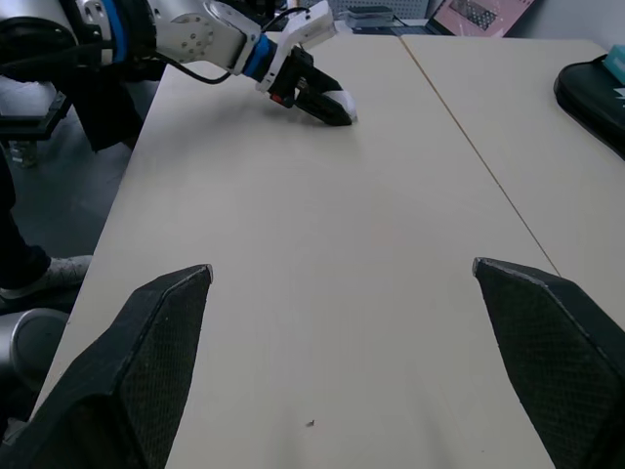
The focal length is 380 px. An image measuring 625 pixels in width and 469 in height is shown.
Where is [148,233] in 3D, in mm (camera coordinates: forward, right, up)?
(338, -148, 4)

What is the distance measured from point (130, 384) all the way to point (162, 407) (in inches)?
0.54

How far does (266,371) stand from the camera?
10.15 inches

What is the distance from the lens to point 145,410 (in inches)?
2.50

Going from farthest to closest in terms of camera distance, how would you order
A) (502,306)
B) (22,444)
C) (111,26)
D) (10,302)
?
(10,302) > (111,26) > (502,306) > (22,444)

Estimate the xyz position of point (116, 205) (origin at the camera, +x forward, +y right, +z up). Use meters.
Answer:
(0.357, -0.188, 0.030)

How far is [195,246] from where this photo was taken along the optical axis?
1.085ft

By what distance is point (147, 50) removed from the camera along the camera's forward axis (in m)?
0.36

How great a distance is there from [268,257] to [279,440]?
0.14 meters

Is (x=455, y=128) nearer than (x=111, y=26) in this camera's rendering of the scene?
No

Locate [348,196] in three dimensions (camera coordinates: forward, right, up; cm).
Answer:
(38.4, 3.5, 4.1)

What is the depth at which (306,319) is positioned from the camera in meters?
0.29

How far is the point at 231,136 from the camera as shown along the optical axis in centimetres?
43.1

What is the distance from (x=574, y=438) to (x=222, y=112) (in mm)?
465

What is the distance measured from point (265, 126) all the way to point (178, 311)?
1.306ft

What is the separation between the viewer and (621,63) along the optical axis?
1.807 feet

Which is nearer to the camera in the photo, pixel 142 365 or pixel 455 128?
pixel 142 365

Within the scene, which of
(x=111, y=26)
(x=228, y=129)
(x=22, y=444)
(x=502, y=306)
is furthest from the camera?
(x=228, y=129)

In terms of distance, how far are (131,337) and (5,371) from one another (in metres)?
0.38

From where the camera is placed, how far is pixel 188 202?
1.192 ft

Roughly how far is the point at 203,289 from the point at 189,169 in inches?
12.63

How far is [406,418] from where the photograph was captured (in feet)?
0.80

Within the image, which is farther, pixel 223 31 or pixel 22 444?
pixel 223 31
